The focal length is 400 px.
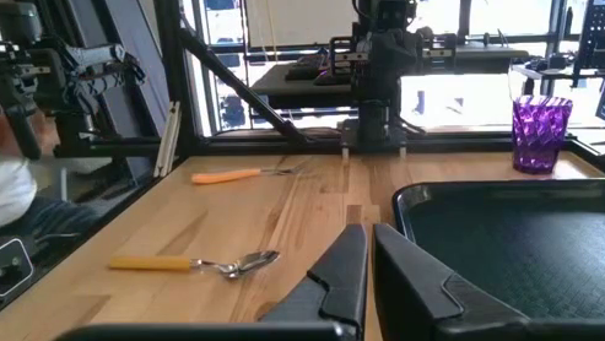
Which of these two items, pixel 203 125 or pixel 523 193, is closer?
pixel 523 193

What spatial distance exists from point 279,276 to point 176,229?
7.05 inches

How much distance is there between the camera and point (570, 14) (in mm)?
3082

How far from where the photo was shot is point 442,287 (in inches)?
2.65

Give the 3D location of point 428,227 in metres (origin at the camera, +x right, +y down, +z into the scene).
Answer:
(0.154, 0.069, 0.476)

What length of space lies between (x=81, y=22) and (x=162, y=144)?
189.2 cm

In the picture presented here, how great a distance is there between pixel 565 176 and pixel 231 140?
603 millimetres

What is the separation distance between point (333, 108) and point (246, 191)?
21.87 inches

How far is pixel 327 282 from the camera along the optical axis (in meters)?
0.070

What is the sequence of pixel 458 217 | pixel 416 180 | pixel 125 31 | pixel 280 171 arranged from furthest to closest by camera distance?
pixel 125 31 > pixel 280 171 > pixel 416 180 > pixel 458 217

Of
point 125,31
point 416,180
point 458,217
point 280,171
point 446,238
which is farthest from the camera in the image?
point 125,31

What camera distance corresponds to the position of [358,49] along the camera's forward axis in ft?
1.936

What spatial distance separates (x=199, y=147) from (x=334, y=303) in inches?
30.14

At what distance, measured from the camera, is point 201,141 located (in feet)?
2.610

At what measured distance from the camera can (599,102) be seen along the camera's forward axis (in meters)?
2.863

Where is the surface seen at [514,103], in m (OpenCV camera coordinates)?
(0.342, -0.108, 0.618)

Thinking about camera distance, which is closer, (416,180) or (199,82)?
(416,180)

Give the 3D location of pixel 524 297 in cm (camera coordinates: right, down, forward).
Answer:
(20.1, 11.5, 34.6)

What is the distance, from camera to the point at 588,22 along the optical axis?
199.9cm

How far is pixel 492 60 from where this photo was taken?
1067 millimetres

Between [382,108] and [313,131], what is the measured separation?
0.666 feet

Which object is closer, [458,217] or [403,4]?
[458,217]

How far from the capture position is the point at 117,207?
23.29 inches
